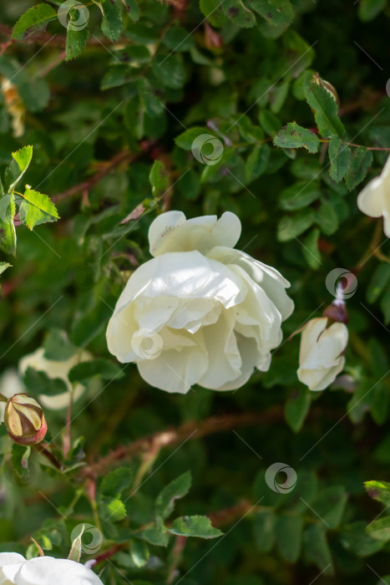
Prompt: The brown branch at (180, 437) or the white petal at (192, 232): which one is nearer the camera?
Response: The white petal.

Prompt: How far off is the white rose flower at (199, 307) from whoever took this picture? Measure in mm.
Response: 317 mm.

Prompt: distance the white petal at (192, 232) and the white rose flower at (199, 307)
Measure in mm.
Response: 25 mm.

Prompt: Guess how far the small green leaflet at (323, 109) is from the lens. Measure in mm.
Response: 319 mm.

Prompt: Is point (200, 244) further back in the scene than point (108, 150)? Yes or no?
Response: No.

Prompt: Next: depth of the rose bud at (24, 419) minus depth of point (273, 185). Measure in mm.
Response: -85 mm.

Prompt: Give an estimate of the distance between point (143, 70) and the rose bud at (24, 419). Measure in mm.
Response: 136 mm.

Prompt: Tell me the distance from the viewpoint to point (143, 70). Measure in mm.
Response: 373 mm.

